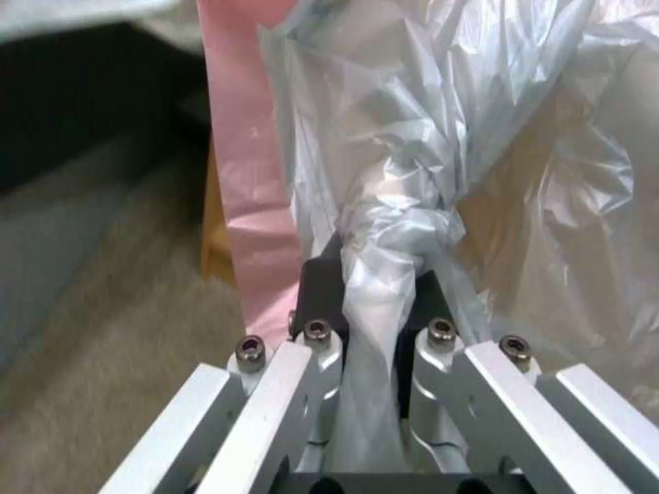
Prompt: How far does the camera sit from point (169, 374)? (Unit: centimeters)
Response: 46 centimeters.

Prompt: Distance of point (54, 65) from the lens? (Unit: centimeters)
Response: 32 centimeters.

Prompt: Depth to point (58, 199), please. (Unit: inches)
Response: 17 inches.

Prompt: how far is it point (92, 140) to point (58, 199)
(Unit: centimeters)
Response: 8 centimeters.

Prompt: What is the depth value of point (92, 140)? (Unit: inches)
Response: 16 inches.

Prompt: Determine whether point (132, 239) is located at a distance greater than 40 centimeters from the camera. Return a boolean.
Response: True

